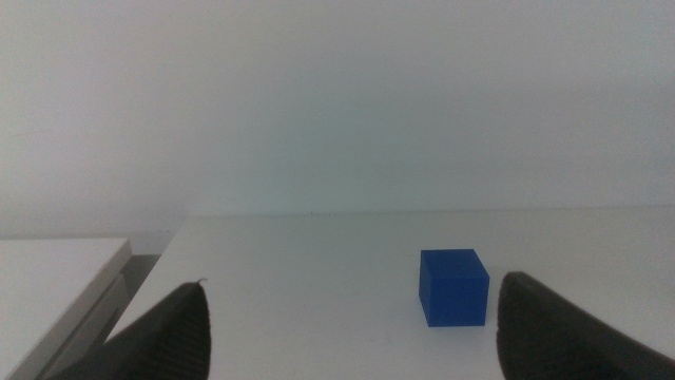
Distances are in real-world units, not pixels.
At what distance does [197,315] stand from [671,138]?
0.695 metres

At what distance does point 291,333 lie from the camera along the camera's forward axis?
1.405ft

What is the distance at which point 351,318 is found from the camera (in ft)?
1.461

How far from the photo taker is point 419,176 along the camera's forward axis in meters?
0.638

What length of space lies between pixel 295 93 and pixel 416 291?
0.284 meters

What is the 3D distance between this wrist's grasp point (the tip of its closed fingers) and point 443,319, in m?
0.329

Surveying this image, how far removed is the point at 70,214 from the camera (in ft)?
2.168

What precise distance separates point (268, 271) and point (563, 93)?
1.380ft

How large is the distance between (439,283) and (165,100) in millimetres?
406

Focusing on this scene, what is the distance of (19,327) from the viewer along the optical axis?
17.30 inches

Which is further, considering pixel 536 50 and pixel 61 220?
pixel 61 220

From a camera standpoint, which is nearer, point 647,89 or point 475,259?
point 475,259

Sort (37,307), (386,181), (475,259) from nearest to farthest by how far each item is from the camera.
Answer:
(475,259) → (37,307) → (386,181)

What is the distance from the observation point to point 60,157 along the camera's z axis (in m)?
0.630

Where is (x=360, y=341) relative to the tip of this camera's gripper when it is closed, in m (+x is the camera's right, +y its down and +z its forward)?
(0.016, 0.100, 0.297)

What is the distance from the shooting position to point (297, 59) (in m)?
0.583

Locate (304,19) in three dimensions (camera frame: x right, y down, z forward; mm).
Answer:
(-39, -202, 566)

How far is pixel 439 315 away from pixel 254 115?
338 mm

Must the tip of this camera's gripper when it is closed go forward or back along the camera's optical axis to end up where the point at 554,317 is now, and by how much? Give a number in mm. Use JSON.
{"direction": "back", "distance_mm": 28}

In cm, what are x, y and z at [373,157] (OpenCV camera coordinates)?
(4.9, -4.3, 62.9)

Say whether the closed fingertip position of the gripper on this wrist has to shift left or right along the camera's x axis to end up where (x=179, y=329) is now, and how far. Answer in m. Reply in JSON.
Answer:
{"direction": "left", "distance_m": 0.037}

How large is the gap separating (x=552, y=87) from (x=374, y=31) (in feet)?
0.757

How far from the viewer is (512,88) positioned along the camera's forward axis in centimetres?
59.5

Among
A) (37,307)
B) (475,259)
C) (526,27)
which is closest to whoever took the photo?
(475,259)

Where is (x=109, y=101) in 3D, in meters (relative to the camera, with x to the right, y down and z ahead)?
(-0.285, -0.111, 0.602)

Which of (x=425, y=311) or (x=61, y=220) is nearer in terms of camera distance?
(x=425, y=311)

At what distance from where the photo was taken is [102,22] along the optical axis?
567 millimetres
